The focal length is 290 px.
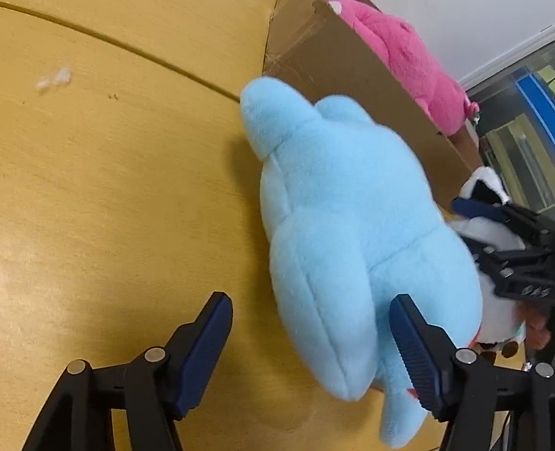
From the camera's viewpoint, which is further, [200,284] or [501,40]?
[501,40]

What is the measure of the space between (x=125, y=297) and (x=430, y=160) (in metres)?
0.310

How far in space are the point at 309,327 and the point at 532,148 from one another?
3.799 ft

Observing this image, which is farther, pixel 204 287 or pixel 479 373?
pixel 204 287

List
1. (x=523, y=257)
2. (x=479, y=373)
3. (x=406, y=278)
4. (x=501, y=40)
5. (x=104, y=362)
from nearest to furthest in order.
(x=479, y=373) → (x=104, y=362) → (x=406, y=278) → (x=523, y=257) → (x=501, y=40)

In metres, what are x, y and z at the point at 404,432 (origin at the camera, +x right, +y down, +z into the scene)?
(0.061, 0.108, 0.110)

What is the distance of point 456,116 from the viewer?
1.352 feet

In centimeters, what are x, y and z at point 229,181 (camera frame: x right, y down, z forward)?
(-2.8, -2.5, 16.3)

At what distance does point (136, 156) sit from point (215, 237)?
0.190 ft

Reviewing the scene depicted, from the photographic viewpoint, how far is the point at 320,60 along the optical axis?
0.640 feet

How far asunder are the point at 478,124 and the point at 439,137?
1017mm

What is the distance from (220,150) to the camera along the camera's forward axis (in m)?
0.165

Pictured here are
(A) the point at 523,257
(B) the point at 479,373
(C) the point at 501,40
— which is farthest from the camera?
(C) the point at 501,40

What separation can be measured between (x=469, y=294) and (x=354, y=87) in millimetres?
181

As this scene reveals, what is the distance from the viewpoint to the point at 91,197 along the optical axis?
0.356 feet

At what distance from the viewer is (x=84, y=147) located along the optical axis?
4.38 inches

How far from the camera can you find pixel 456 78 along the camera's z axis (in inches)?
35.67

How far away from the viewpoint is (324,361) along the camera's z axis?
0.357 ft

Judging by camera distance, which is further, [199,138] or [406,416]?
[199,138]

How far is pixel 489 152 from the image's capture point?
88.9 cm

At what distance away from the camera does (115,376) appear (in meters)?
0.070

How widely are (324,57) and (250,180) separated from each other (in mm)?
114

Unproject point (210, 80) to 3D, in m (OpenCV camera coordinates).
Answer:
(-0.048, -0.099, 0.179)
